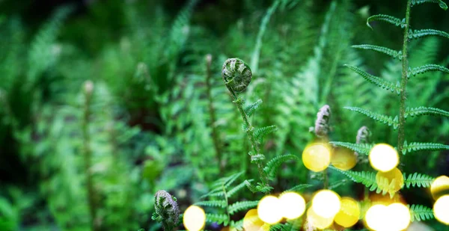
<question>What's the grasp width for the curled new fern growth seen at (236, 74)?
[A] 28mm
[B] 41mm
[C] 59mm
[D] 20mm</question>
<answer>B</answer>
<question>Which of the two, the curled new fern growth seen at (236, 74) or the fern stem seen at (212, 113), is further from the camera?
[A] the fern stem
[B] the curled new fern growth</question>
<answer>A</answer>
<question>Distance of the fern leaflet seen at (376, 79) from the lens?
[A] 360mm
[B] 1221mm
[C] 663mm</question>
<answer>C</answer>
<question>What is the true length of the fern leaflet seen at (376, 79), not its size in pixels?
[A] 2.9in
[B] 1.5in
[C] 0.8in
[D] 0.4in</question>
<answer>A</answer>
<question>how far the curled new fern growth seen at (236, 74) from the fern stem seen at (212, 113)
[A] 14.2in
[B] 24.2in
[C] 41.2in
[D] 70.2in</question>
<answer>A</answer>
